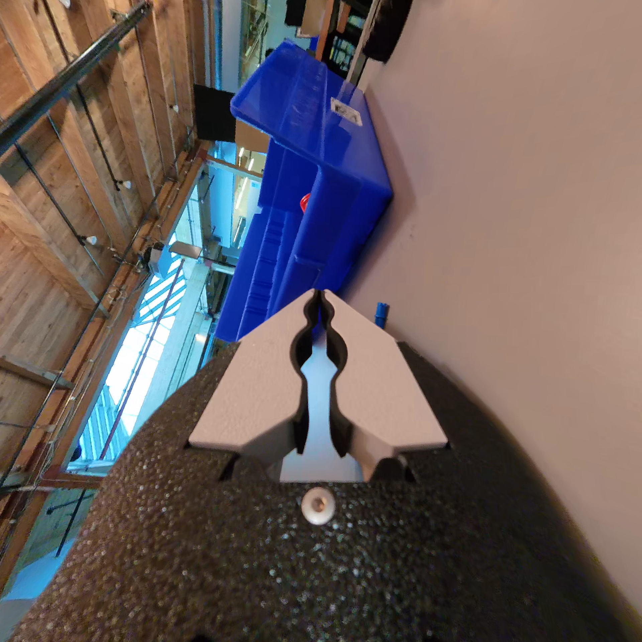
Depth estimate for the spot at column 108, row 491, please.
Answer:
About 5.6 centimeters
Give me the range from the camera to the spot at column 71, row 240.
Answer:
About 382.4 centimeters
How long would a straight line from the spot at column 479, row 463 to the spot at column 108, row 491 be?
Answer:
About 8.0 centimeters
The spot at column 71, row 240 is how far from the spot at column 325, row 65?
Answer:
About 505.7 centimeters
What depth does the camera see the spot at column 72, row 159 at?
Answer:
About 345.2 centimeters
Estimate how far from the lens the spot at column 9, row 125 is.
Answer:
About 221.7 centimeters
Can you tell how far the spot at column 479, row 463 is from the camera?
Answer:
About 6.1 centimeters
